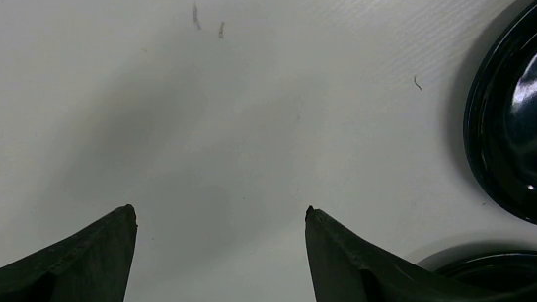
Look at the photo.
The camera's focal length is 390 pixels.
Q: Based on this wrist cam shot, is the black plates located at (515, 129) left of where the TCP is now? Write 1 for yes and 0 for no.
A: 0
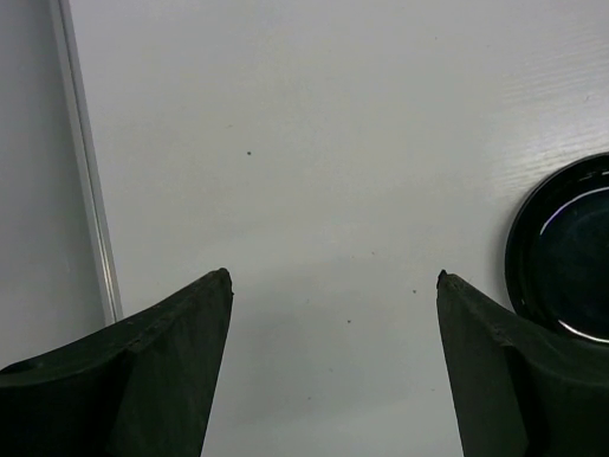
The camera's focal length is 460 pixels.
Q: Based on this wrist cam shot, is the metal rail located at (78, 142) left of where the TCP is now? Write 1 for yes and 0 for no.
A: 1
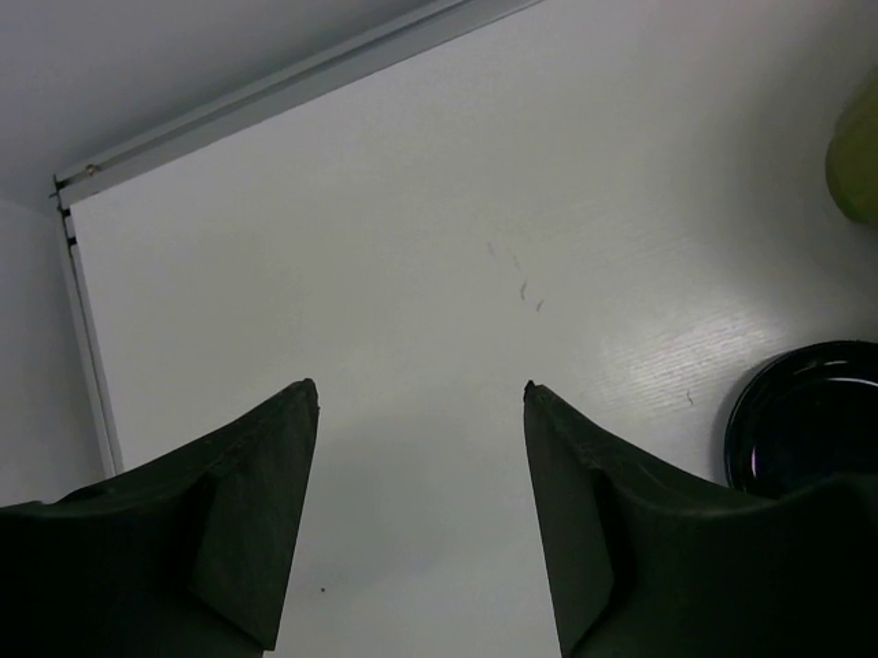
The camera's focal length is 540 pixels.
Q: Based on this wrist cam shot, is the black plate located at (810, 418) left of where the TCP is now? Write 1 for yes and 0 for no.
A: 0
